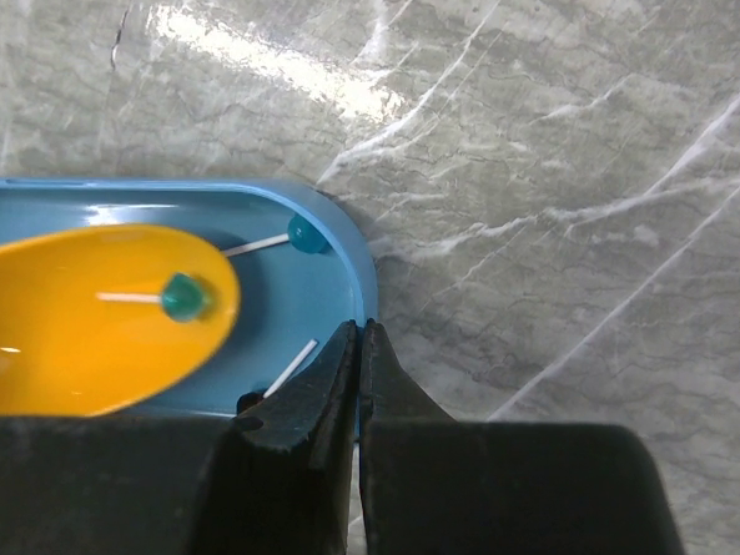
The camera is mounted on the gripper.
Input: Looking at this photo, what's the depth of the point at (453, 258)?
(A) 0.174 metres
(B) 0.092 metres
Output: A
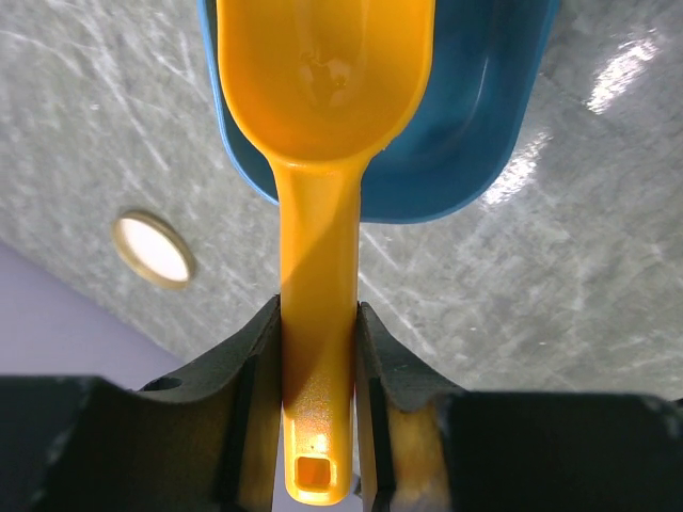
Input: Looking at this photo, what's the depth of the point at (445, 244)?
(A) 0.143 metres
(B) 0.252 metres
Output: B
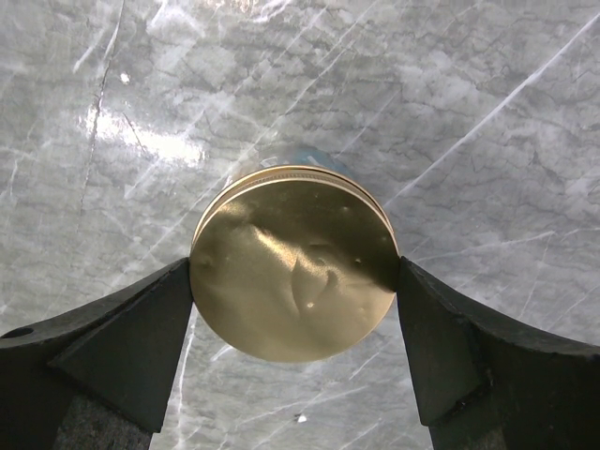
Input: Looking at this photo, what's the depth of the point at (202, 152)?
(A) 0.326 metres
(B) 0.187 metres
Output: B
